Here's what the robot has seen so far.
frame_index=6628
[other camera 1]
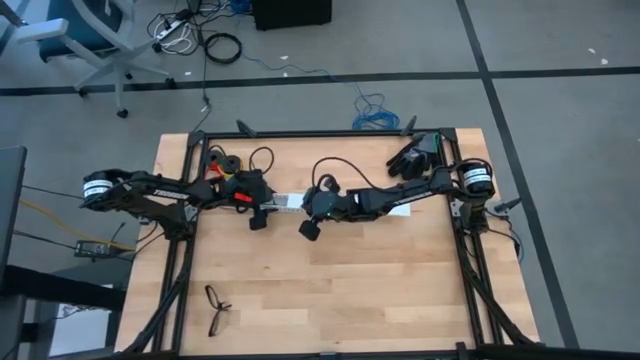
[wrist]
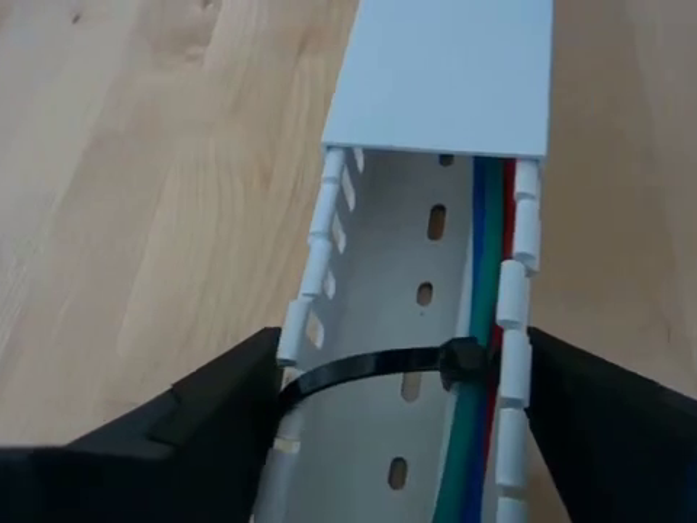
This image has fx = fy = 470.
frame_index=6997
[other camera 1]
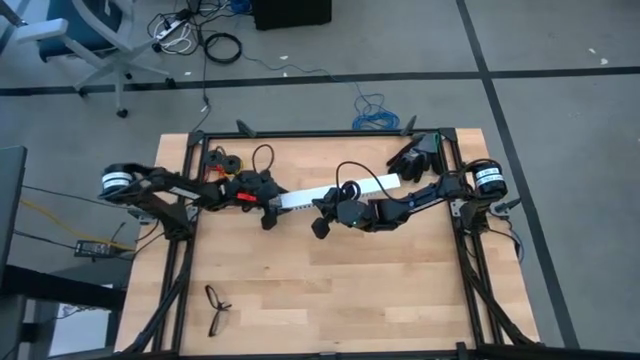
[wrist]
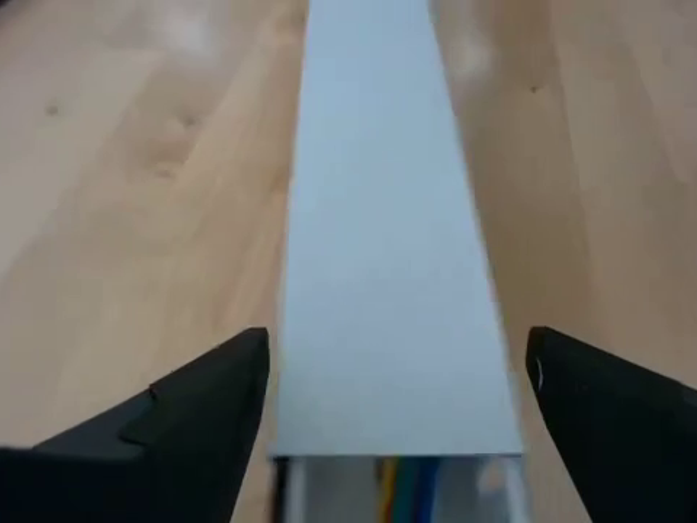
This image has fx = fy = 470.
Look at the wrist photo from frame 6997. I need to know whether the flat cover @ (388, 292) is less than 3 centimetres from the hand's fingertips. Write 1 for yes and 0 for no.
1
